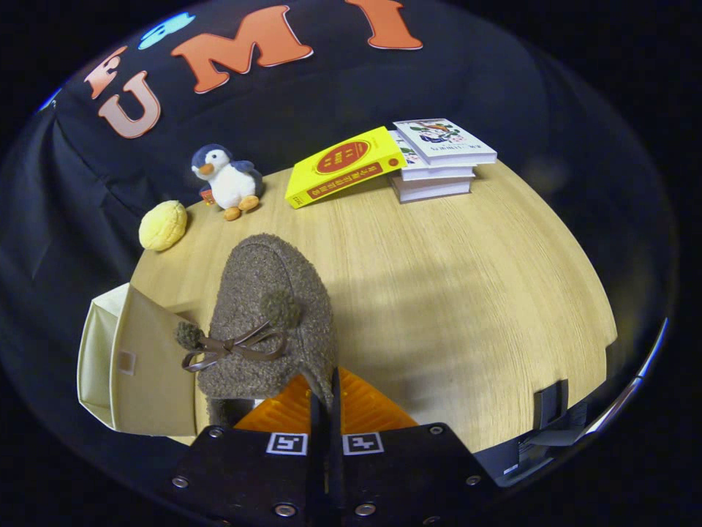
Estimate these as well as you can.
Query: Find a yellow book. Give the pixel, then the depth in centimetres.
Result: [342, 165], 44 cm
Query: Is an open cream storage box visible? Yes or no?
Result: yes
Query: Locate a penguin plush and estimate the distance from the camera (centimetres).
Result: [227, 181], 49 cm
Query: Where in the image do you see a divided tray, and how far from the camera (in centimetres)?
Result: not found
